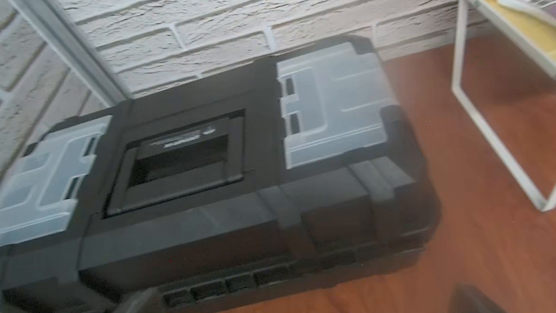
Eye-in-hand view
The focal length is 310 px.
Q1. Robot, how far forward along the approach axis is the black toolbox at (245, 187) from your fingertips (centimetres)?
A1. Around 13.2 centimetres

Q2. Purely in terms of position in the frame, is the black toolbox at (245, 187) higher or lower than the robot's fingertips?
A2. Higher

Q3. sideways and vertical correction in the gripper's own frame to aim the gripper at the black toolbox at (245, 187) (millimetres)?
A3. Left: 49 millimetres / down: 63 millimetres

